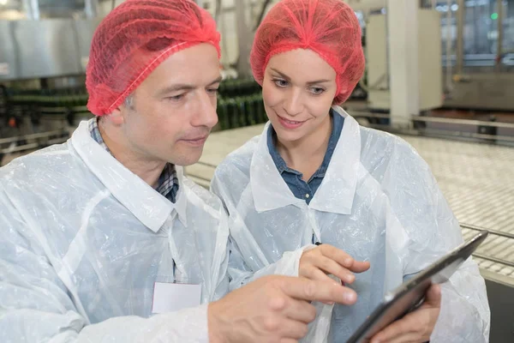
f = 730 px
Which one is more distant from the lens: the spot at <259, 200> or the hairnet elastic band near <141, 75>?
the spot at <259, 200>
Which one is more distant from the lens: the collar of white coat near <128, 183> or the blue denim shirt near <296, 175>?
the blue denim shirt
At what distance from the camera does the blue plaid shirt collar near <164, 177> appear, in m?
1.328 m
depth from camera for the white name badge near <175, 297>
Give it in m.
1.266 m
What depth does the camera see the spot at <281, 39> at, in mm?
1346 mm
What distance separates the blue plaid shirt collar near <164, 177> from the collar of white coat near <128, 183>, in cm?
10.9 cm
